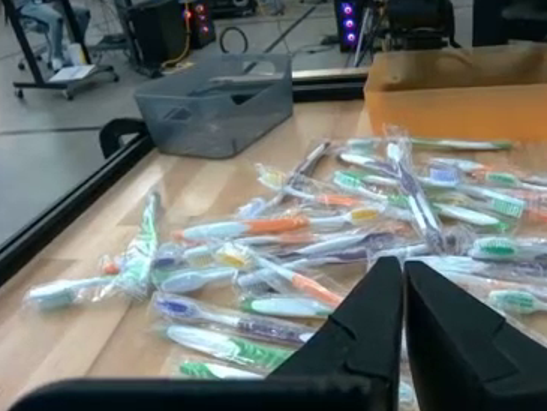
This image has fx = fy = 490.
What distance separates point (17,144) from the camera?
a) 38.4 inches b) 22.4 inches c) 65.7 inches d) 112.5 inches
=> d
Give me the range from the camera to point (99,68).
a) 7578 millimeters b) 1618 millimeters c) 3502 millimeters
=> c
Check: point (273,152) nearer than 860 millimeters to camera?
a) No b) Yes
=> b
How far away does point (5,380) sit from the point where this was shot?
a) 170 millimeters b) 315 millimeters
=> b
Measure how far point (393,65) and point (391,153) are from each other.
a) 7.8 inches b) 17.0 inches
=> a
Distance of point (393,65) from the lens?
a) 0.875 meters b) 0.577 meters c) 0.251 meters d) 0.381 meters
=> b
